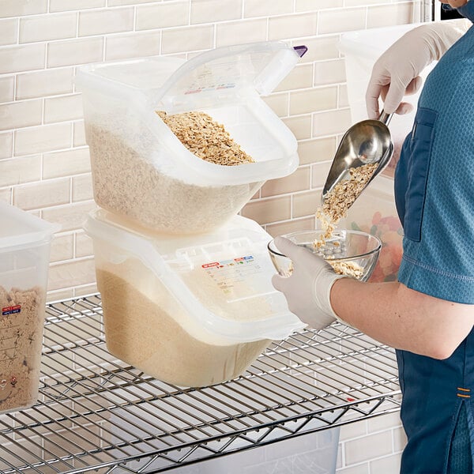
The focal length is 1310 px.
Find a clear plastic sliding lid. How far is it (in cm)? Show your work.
Pixel: (231, 71)
Edge pixels: (156, 93), (306, 50)
Size in the image = √((306 − 156)² + (93 − 50)²) = 156 px
Physical size ≈ 24.2 cm
Depth = focal length × physical size / size in the image = 1310 × 24.2 / 156 = 203.2 cm
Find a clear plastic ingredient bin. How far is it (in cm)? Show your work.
Pixel: (161, 157)
Edge pixels: (92, 170), (299, 58)
Size in the image = √((299 − 92)² + (170 − 58)²) = 235 px
Physical size ≈ 37.4 cm
Depth = focal length × physical size / size in the image = 1310 × 37.4 / 235 = 208.5 cm
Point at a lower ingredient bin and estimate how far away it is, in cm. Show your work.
Pixel: (188, 299)
Edge pixels: (96, 271), (303, 326)
Size in the image = √((303 − 96)² + (326 − 271)²) = 214 px
Physical size ≈ 34.8 cm
Depth = focal length × physical size / size in the image = 1310 × 34.8 / 214 = 213.0 cm
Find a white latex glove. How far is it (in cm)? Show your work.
Pixel: (409, 64)
Edge pixels: (367, 114), (454, 20)
Size in the image = √((454 − 367)² + (114 − 20)²) = 128 px
Physical size ≈ 21.7 cm
Depth = focal length × physical size / size in the image = 1310 × 21.7 / 128 = 222.1 cm
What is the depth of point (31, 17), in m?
2.28
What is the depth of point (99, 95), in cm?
210.2
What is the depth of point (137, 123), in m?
2.04
